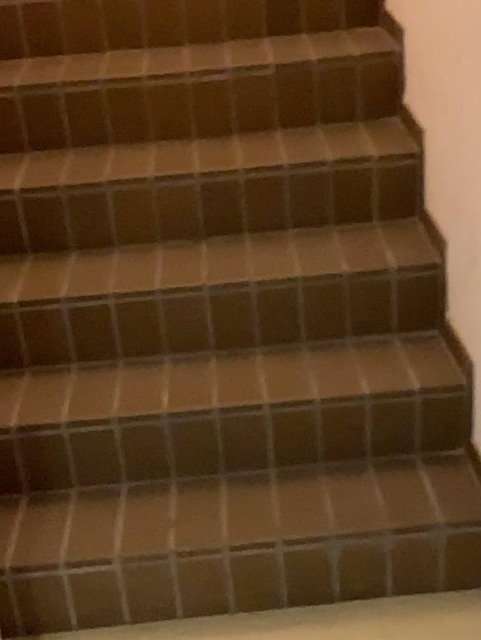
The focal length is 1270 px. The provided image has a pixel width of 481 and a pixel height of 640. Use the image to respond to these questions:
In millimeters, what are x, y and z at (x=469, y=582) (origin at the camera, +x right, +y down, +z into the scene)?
(452, 522, 2482)

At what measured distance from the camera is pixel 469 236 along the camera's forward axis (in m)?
2.47

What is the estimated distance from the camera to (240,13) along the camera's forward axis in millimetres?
3344

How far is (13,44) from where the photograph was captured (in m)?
3.37

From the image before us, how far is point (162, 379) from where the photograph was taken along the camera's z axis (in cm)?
272

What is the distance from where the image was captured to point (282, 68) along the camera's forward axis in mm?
3236

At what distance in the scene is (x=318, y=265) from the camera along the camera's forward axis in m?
2.84

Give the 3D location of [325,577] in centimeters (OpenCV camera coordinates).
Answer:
(16, 50, 244)

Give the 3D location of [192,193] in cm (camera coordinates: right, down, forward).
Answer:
(-11, -30, 302)

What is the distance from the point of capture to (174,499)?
2.56 metres

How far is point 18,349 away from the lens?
111 inches

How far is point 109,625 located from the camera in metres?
2.45
